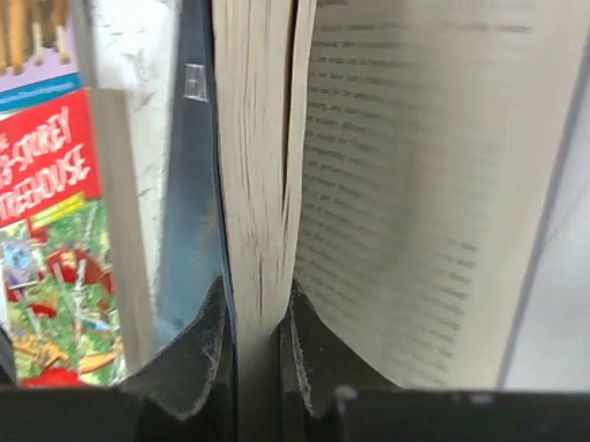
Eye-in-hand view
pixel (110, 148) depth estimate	25 centimeters
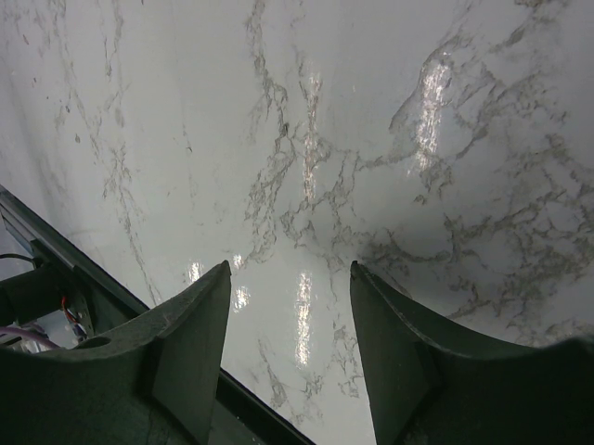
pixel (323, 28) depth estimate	13 centimeters
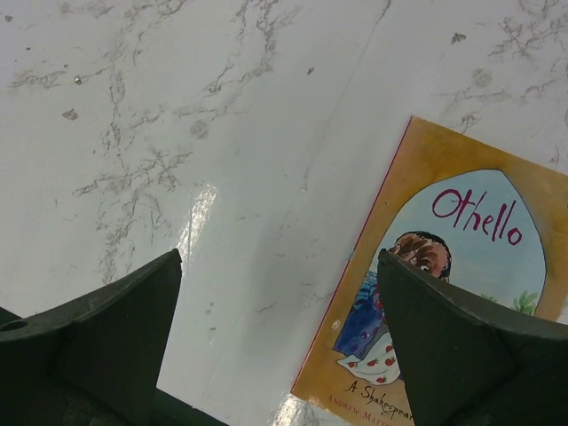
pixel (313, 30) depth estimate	24 centimeters
